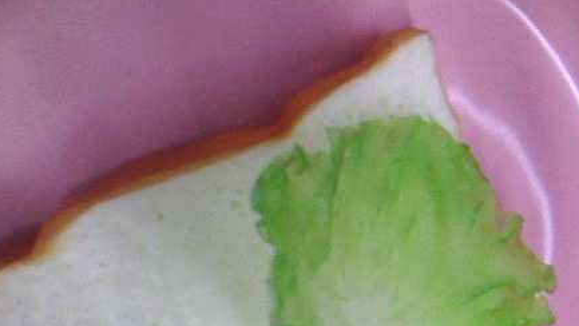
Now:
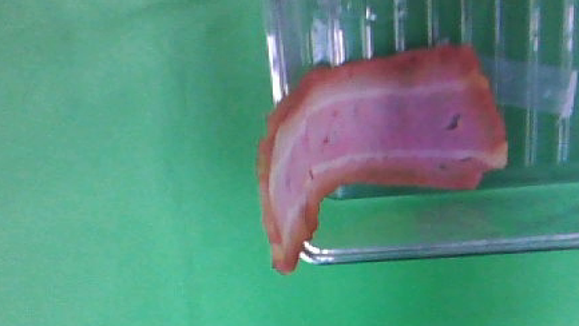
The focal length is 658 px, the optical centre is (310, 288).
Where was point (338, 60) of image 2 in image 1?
out of view
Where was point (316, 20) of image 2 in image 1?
out of view
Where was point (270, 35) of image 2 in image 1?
out of view
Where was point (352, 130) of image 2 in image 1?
out of view
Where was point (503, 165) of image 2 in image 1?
out of view
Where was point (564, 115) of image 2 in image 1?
out of view
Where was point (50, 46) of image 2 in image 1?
out of view
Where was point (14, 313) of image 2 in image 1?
out of view
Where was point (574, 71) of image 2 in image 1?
out of view
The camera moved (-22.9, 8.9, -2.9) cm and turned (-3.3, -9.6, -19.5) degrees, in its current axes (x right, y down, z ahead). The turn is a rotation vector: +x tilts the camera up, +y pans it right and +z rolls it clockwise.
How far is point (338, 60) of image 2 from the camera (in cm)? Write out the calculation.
Same point in image 1: out of view, so can't triangulate
Depth by eye ~ 22.6 cm
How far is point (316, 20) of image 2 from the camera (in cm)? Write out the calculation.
Same point in image 1: out of view, so can't triangulate
Depth by eye ~ 22.2 cm
